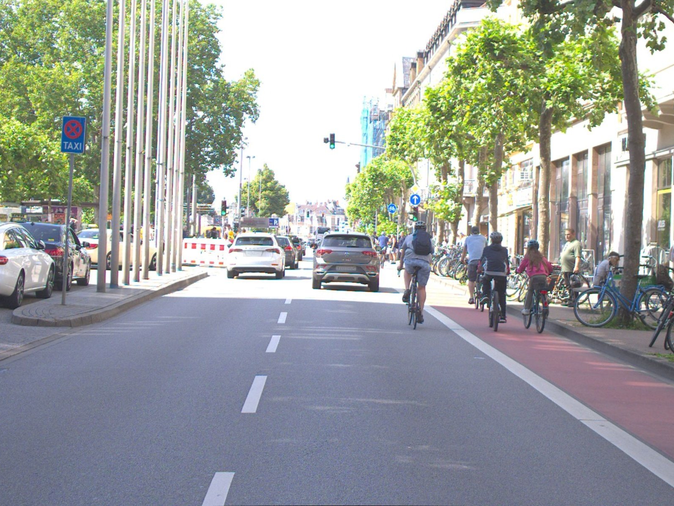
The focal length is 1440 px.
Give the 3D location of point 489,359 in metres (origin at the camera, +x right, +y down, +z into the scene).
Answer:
(1.93, 1.35, 18.37)

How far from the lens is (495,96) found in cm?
3539

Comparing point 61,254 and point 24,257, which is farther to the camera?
point 61,254

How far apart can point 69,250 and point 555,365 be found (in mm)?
14749

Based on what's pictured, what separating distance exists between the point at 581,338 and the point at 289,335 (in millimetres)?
4992

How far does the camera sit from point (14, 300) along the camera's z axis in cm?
2502

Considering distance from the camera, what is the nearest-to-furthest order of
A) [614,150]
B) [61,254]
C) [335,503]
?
1. [335,503]
2. [61,254]
3. [614,150]

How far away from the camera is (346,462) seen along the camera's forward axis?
962 centimetres

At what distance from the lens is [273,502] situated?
8253 millimetres

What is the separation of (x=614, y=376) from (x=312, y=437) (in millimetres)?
6989

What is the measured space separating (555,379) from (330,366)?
259 centimetres

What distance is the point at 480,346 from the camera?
68.3 feet

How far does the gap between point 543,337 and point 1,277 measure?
9112 mm

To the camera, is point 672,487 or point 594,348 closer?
point 672,487

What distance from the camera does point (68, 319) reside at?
22.4 metres

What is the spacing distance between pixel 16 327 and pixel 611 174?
3220 cm

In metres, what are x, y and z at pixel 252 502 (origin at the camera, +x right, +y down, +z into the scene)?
(-0.48, 1.42, 8.28)

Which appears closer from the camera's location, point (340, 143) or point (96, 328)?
point (96, 328)

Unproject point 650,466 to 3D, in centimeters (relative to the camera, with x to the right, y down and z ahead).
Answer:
(218, 147, 1006)

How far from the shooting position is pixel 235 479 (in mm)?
8950

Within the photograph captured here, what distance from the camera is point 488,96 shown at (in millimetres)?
33654

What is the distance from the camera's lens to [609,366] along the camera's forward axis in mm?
18439

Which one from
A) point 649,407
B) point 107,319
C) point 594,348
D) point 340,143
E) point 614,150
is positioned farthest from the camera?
point 340,143
